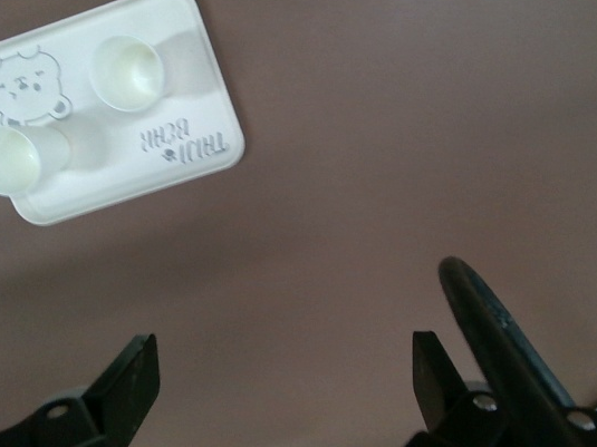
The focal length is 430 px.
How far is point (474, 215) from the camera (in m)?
0.552
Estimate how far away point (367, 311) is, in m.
0.585
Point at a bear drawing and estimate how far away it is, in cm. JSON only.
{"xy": [23, 87], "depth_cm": 52.1}
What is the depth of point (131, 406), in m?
0.127
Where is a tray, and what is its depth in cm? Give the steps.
Position in the image: (127, 154)
Endpoints: (66, 19), (129, 199)
Size in the image = √((129 - 66)² + (199 - 19)²) = 191 px
Real size ≈ 22.5 cm
Depth = focal length · real size / size in the image = 430 · 22.5 / 191 = 50.7 cm
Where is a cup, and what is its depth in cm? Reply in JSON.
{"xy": [11, 159], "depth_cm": 46.6}
